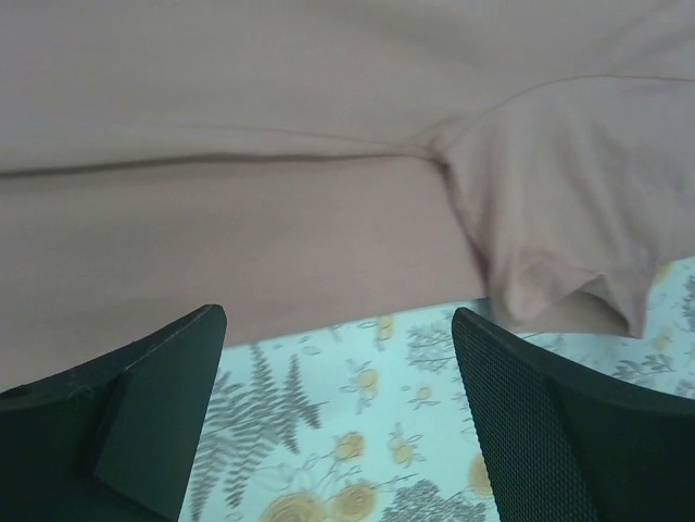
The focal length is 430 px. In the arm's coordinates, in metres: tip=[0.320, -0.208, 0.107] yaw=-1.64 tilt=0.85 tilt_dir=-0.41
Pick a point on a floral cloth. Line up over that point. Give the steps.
Floral cloth: at (341, 423)
Going straight down, the gripper lands at: (278, 284)
Error right in the image ≈ 0.039 m
Error up in the image ≈ -0.088 m
Image right, in the arm's axes = (cos(yaw), sin(yaw)) = (cos(-1.64), sin(-1.64)) = (-0.069, -0.998)
Image up, in the arm's axes = (-sin(yaw), cos(yaw)) = (0.998, -0.069)
Move = error right × image right + error up × image up = 0.039 × (-0.069, -0.998) + (-0.088) × (0.998, -0.069) = (-0.091, -0.033) m
New position = tip + move = (0.320, -0.208) + (-0.091, -0.033) = (0.229, -0.241) m
Length of the move = √((-0.091)² + (-0.033)²) = 0.097 m
Lined up before the move (within 0.02 m)? 0.097 ≥ 0.02, so no
